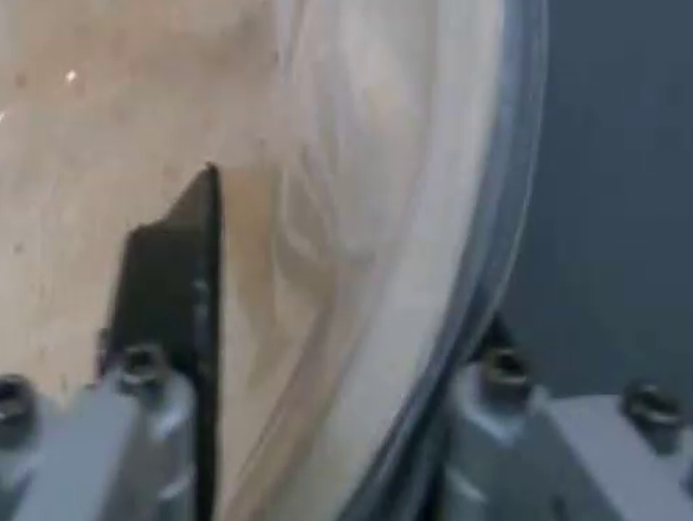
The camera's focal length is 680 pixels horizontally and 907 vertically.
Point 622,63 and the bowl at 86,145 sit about 15 centimetres from each other.
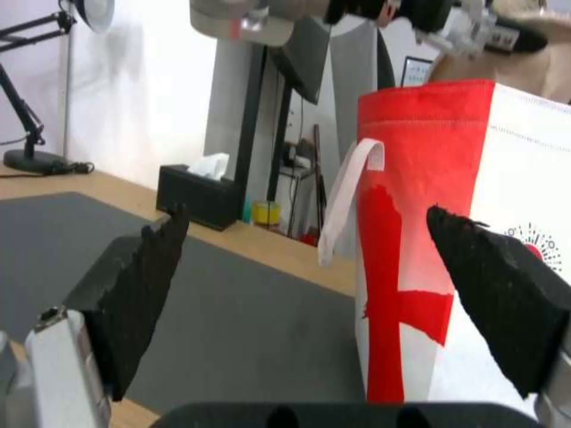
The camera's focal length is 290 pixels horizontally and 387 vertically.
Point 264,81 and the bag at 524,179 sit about 114 centimetres from each other.
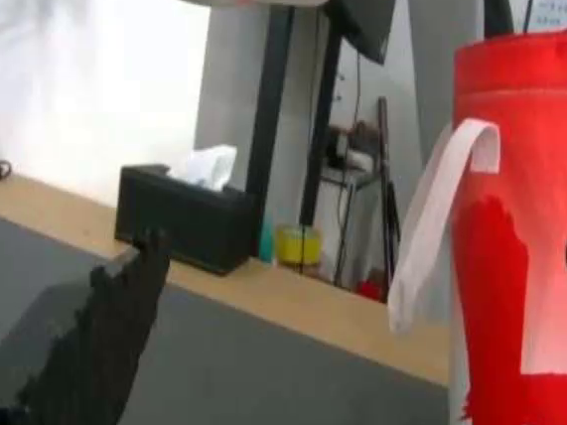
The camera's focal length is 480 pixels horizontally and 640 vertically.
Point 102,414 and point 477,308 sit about 26 centimetres from each other.
